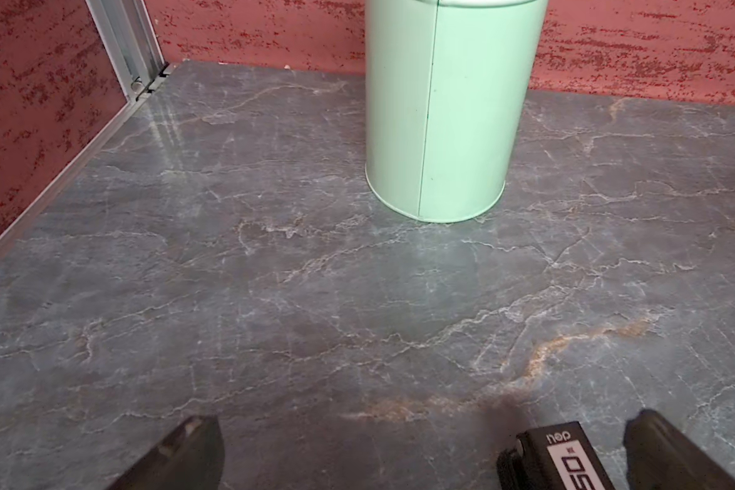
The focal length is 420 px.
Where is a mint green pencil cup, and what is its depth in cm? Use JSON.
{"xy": [456, 4], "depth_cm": 19.3}
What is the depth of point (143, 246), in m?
0.255
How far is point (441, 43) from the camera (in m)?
0.205
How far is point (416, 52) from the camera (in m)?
0.212
